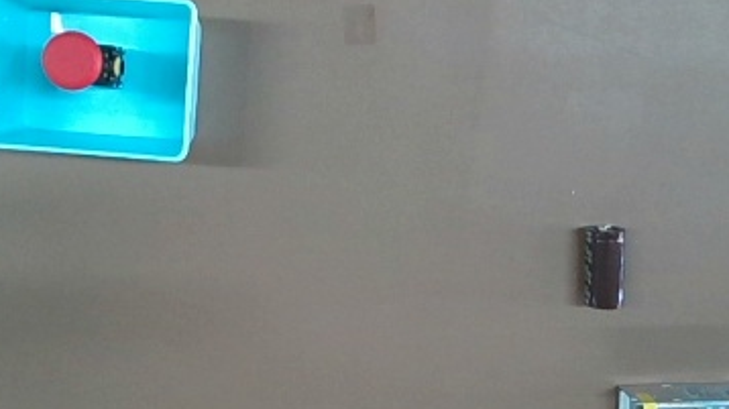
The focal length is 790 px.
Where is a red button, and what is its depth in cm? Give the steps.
Pixel: (70, 57)
Endpoints: (43, 61), (102, 61)
Span in pixels = 102 - 43 = 59 px
Physical span ≈ 3.8 cm
Distance = focal length * physical span / span in pixels = 790 * 3.8 / 59 = 50.9 cm
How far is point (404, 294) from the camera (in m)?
0.619
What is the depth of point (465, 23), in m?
0.600
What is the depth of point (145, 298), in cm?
61.1
